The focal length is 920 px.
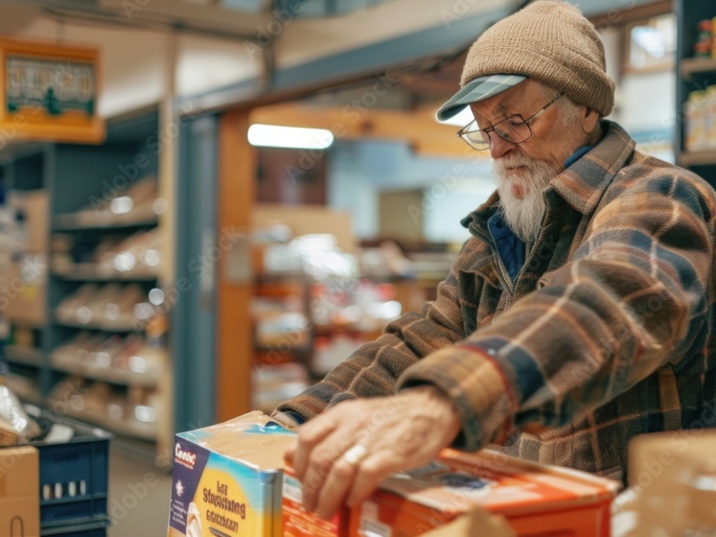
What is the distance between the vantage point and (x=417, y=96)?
10.5m

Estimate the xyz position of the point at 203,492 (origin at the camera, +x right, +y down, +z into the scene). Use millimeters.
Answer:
(-238, 346, 1430)

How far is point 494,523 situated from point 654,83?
20.1ft

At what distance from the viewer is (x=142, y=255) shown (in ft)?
24.0

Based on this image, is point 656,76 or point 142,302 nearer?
point 656,76

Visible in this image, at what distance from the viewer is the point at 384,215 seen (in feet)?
47.0

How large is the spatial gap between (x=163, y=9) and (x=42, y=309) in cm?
429

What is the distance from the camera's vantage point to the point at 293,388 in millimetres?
6956

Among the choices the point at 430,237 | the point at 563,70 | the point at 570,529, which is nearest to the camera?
the point at 570,529

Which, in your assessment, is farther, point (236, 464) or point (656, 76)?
point (656, 76)

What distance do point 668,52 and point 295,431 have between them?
5.57m

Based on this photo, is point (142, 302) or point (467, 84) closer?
point (467, 84)

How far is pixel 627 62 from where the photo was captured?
602 cm

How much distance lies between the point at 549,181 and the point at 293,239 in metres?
6.20

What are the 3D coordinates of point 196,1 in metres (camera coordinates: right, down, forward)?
(-1.03, -1.71, 5.94)

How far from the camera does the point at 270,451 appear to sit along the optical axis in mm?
1399

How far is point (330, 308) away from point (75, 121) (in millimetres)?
2497

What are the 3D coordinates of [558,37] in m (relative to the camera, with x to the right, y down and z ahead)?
(0.39, -0.45, 1.77)

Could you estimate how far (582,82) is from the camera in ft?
5.90

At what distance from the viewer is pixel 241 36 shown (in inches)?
242

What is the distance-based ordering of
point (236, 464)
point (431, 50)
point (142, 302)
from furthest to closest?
point (142, 302) → point (431, 50) → point (236, 464)

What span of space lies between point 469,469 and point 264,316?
5.58 m

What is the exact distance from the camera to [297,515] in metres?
1.27
